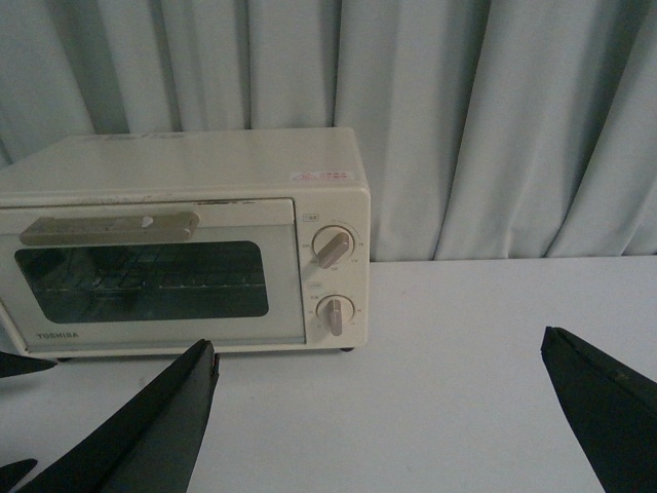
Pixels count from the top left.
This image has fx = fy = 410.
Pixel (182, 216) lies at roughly 0.326 m from the camera.
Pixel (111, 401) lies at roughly 0.395 m from the camera.
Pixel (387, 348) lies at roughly 0.439 m from the camera.
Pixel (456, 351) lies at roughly 0.436 m from the camera.
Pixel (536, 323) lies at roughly 0.472 m from the camera.
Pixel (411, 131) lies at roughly 0.489 m from the camera.
